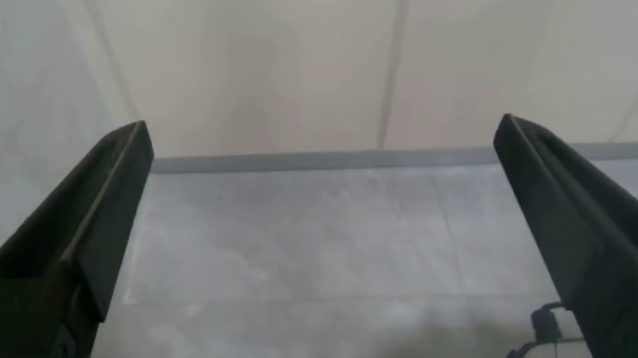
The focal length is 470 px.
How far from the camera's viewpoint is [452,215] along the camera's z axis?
0.820 m

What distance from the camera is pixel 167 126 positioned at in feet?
2.294

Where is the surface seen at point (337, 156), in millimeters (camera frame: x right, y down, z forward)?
(32, -41, 838)

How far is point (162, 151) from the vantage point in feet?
2.426

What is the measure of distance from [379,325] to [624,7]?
533 mm

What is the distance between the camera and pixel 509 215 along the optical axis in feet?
2.697

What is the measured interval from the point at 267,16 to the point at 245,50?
2.33 inches

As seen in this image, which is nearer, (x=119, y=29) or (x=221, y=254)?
(x=119, y=29)

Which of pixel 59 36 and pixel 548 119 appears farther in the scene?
pixel 548 119

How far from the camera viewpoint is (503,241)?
0.794 meters

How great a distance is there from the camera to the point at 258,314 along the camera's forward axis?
72.0 centimetres

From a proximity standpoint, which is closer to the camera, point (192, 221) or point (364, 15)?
point (364, 15)

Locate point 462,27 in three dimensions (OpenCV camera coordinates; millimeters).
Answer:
(181, -192, 595)

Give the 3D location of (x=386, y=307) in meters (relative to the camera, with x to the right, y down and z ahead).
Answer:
(0.100, 0.192, 0.725)

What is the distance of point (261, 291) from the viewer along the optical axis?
2.430 ft

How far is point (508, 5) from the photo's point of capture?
0.574 meters

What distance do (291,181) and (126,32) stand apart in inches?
15.31

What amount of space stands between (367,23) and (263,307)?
44.1 centimetres

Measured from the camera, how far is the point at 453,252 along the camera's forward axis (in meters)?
0.779

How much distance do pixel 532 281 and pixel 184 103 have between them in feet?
1.949

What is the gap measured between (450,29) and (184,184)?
20.18 inches
